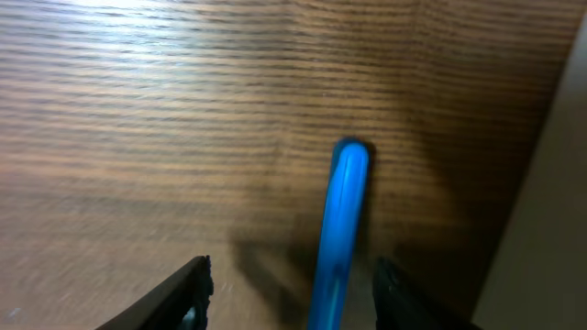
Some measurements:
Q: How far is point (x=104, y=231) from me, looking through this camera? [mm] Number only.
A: 109
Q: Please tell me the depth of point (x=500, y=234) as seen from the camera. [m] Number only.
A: 0.108
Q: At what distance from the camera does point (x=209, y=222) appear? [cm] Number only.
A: 10.7
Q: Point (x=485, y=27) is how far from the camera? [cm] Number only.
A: 8.4
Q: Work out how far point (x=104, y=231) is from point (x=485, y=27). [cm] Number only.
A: 14.2
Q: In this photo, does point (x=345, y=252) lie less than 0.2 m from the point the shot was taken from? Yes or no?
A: yes
